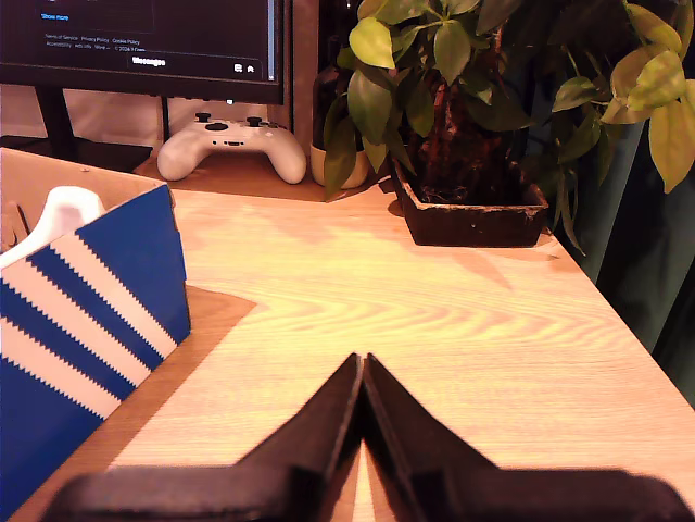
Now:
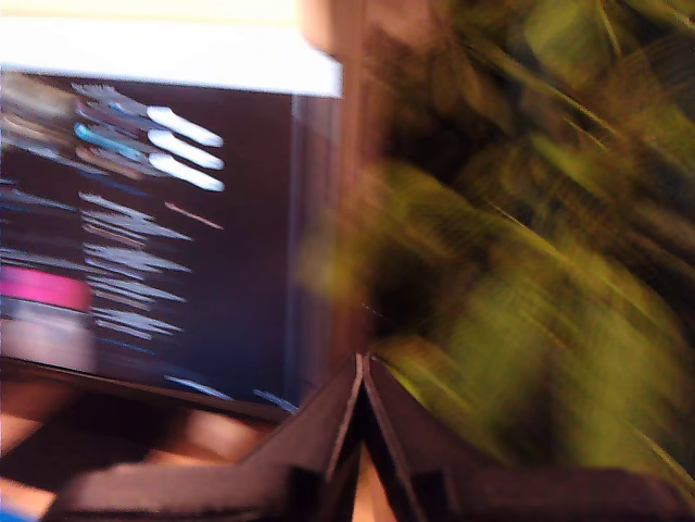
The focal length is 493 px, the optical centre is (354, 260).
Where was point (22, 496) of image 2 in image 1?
out of view
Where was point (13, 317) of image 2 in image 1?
out of view
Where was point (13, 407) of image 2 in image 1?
out of view
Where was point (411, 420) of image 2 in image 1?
on the gripper
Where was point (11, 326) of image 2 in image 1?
out of view
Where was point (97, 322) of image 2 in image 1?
out of view
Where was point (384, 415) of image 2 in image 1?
on the gripper
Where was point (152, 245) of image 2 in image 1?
out of view
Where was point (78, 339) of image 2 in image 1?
out of view
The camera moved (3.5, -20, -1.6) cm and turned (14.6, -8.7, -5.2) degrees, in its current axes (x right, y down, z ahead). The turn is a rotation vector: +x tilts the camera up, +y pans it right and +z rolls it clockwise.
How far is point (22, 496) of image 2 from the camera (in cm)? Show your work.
In image 1: out of view, so can't triangulate
Depth: about 52.1 cm
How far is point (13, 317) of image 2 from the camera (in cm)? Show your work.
In image 1: out of view, so can't triangulate
Depth: about 52.3 cm
